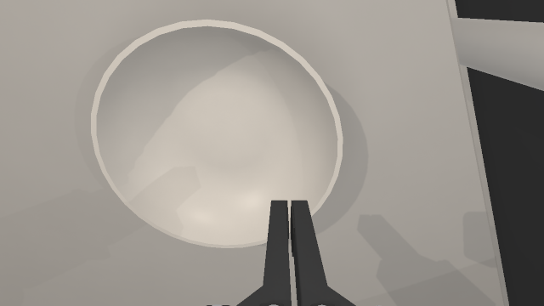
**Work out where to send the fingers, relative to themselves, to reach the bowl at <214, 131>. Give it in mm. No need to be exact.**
Move 48 mm left, 0 mm up and 88 mm forward.

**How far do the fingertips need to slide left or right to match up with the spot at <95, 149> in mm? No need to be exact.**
112 mm left.

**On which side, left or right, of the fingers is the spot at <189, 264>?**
Left, as far as I can tell.

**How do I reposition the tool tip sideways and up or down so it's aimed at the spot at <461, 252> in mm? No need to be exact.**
Just 159 mm right and 115 mm down.

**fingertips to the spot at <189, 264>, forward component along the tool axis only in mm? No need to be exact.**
Approx. 89 mm.

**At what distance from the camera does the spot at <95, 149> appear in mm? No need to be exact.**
The spot at <95, 149> sits about 174 mm away.

